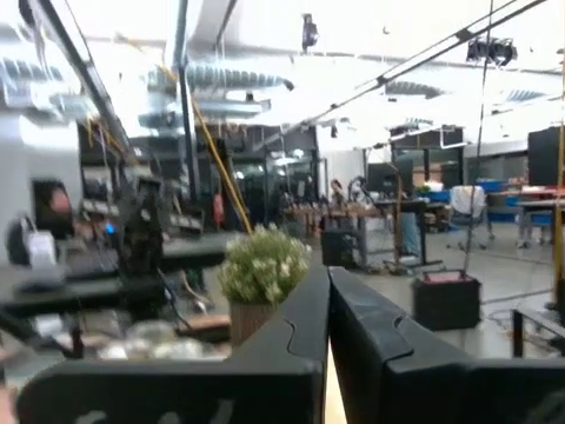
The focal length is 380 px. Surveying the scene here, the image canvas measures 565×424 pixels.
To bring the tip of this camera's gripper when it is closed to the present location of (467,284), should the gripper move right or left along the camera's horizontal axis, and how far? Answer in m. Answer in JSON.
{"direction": "right", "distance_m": 1.328}

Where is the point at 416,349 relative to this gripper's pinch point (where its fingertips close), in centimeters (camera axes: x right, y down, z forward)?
(0.7, 0.3, -4.9)

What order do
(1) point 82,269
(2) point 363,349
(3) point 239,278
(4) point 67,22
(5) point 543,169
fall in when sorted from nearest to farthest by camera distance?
1. (2) point 363,349
2. (3) point 239,278
3. (1) point 82,269
4. (5) point 543,169
5. (4) point 67,22

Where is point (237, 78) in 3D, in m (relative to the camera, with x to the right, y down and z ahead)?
(-0.551, -1.636, 4.700)

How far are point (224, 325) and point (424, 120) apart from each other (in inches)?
200.61

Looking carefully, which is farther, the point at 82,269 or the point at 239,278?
the point at 82,269

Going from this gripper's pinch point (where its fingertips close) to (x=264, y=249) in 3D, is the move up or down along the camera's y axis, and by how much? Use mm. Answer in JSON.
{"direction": "down", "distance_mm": 41}

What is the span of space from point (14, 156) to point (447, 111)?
18.475 ft

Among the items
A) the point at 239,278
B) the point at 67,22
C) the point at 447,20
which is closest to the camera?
the point at 239,278

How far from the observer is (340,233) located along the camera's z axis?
4.787 meters

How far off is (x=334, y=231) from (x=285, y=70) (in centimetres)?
208.2

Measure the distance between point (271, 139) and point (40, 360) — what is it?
4965 mm

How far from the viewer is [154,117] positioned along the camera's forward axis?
4.968 meters

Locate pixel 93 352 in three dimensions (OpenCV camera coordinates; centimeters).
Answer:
(-32.8, 24.5, 66.8)

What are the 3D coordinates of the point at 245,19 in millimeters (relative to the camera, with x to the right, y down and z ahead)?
(-347, -1817, 3614)

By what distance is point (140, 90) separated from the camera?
15.604 ft

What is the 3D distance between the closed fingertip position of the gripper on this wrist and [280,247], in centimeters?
52.2

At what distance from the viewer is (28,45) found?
13.397 ft

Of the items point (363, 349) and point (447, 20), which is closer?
point (363, 349)

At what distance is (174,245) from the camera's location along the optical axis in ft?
3.836

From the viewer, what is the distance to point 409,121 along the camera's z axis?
5.211 m

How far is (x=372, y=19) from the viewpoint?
385.0cm

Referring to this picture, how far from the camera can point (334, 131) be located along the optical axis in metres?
5.261

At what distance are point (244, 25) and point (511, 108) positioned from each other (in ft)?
11.696

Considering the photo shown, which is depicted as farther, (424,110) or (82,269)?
(424,110)

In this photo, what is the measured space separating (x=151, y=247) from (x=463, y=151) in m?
5.330

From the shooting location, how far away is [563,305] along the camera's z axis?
2.039 meters
